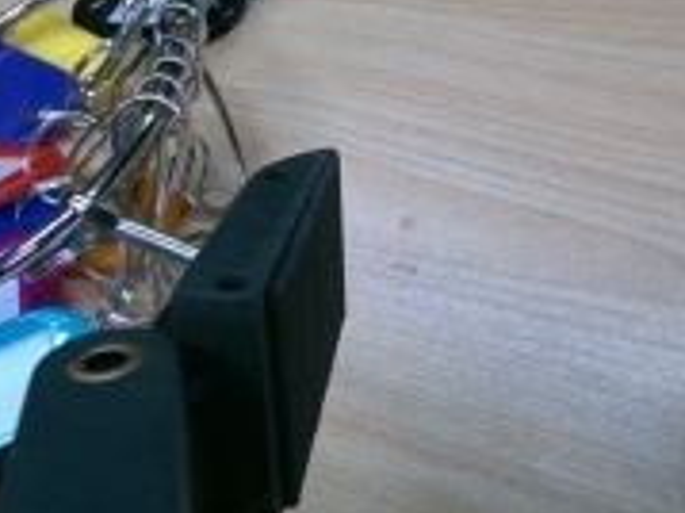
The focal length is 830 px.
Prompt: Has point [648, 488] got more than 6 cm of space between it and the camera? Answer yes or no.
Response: Yes.

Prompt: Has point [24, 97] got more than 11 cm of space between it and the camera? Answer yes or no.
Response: Yes.

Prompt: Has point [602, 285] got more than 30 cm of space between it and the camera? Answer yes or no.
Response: No.

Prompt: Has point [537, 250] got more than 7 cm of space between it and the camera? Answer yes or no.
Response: Yes.

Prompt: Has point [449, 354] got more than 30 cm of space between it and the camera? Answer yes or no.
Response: No.

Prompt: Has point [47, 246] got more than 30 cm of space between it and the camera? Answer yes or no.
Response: No.

